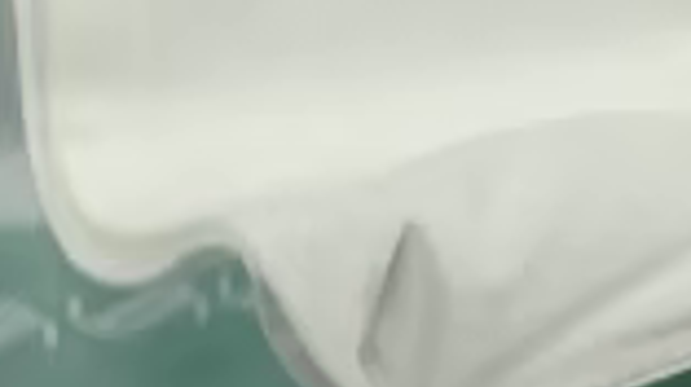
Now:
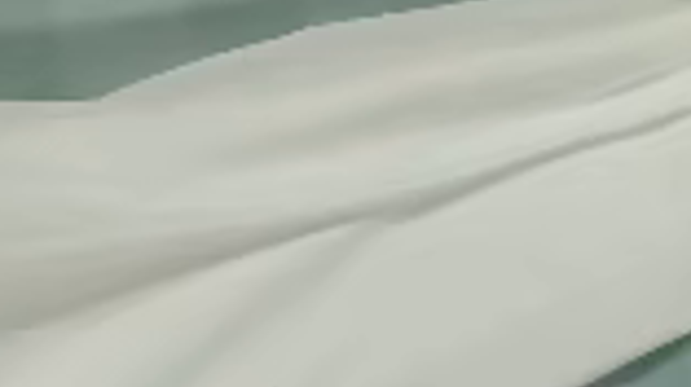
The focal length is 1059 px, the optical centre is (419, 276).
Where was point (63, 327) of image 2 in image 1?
out of view
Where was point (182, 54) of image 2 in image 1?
out of view
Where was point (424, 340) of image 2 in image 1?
out of view
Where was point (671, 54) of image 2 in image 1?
out of view
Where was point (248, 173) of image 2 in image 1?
out of view
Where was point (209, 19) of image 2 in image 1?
out of view
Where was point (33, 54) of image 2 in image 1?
out of view
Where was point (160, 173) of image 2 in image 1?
out of view
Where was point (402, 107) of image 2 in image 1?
out of view
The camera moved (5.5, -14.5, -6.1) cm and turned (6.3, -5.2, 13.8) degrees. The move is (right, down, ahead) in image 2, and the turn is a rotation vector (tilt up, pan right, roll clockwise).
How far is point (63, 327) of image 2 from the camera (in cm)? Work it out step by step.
Match in image 1: out of view, so can't triangulate
Depth ~ 29.1 cm
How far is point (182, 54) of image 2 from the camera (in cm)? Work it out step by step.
Match in image 1: out of view, so can't triangulate
Depth ~ 31.6 cm
